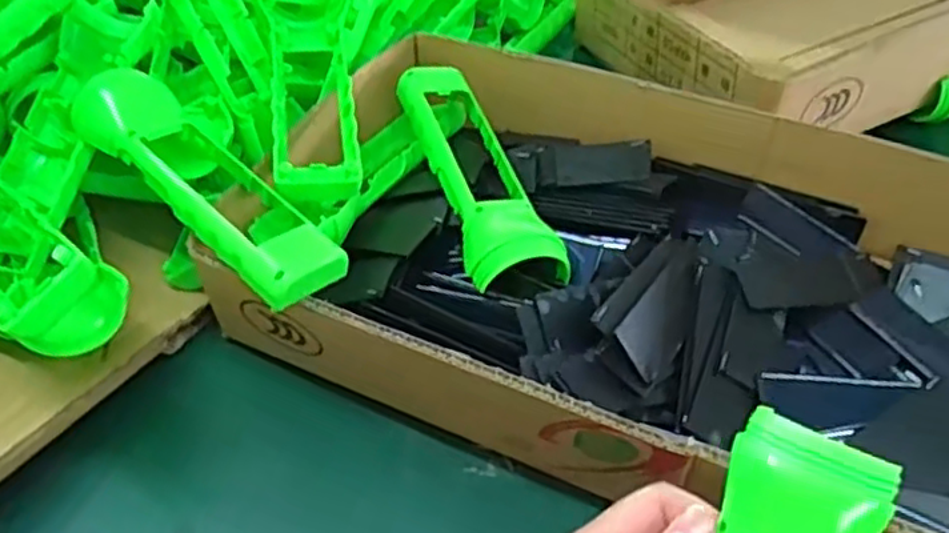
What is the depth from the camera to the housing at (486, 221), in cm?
43.8
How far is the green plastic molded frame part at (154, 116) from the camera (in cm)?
37.9
